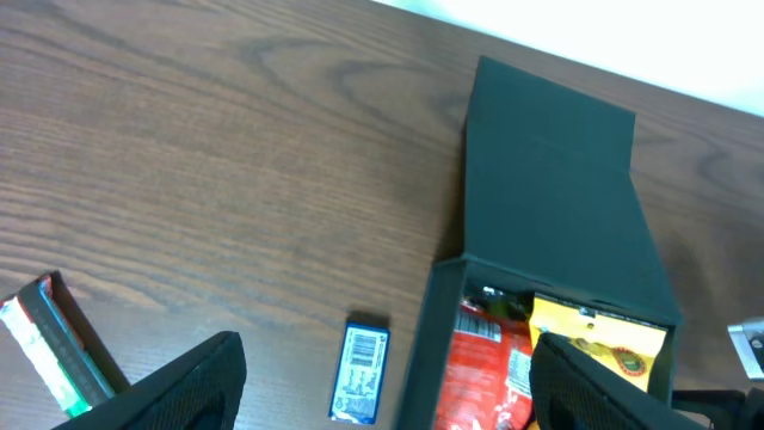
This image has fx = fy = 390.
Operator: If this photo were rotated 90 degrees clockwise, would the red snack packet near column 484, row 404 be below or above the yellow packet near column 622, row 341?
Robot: above
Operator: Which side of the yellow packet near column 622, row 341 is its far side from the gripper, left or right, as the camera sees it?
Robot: right
